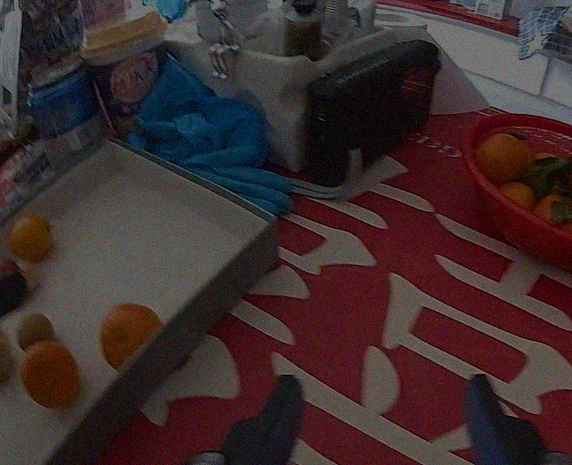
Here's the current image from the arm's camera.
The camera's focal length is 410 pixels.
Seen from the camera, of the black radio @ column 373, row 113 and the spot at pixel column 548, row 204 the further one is the black radio @ column 373, row 113.
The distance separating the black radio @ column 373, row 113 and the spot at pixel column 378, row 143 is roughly 34 millimetres.
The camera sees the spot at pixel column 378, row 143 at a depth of 312 millimetres.
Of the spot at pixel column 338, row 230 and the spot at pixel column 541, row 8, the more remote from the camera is the spot at pixel column 541, row 8.
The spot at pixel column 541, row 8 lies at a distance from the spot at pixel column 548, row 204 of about 1472 millimetres.
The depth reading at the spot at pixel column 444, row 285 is 231 millimetres.
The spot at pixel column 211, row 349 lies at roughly 215 millimetres from the camera.
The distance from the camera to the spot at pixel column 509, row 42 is 1239 millimetres.
